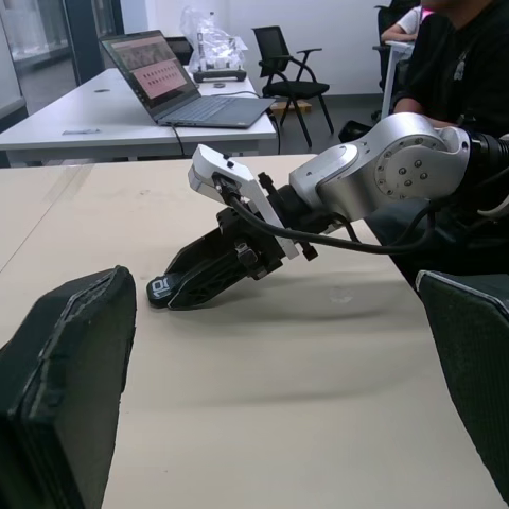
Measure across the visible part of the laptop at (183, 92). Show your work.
Real size ≈ 40.0 cm
Edges: (102, 43), (244, 129)
Apparent size = √((244 − 102)² + (129 − 43)²) = 166 px
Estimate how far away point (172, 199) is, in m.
0.56
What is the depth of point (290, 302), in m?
0.35
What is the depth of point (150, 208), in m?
0.54
